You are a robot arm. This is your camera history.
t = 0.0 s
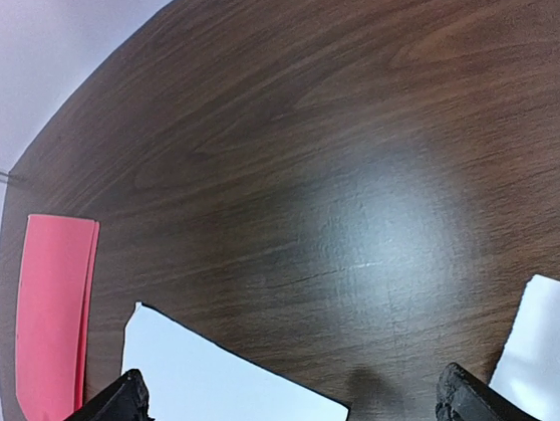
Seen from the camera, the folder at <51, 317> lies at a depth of 37.2 centimetres.
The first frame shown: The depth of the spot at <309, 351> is 19.0 centimetres.
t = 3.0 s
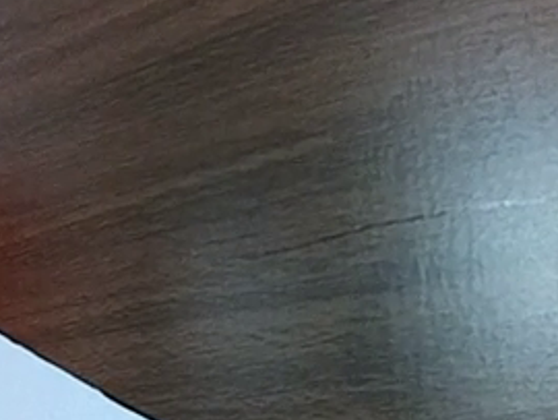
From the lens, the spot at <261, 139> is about 17.7 centimetres away.
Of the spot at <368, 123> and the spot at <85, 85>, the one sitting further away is the spot at <85, 85>.
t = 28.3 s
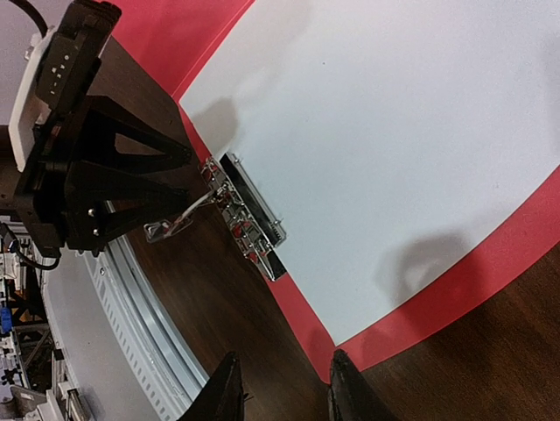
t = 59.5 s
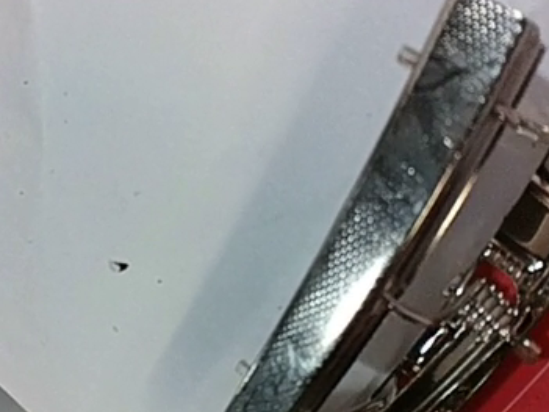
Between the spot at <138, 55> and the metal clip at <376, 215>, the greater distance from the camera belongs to the spot at <138, 55>.
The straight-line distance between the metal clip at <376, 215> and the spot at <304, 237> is 2.3 centimetres.
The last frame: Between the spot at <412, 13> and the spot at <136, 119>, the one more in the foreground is the spot at <412, 13>.
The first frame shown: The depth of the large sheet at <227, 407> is 21.0 centimetres.
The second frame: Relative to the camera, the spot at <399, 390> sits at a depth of 14.4 centimetres.
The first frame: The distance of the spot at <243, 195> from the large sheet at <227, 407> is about 15.1 centimetres.
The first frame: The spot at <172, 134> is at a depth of 30.7 centimetres.
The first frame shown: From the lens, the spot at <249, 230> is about 23.3 centimetres away.
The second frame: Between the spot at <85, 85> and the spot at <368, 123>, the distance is 10.8 centimetres.
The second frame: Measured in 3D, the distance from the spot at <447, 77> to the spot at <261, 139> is 5.1 centimetres.
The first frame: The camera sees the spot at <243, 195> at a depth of 24.2 centimetres.
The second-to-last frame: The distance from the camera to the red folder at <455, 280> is 11.9 centimetres.
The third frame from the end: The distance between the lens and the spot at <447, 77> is 15.0 centimetres.
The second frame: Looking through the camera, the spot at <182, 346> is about 18.1 centimetres away.
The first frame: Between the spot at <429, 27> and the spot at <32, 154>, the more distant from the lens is the spot at <32, 154>.
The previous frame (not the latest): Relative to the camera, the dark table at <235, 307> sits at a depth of 19.4 centimetres.
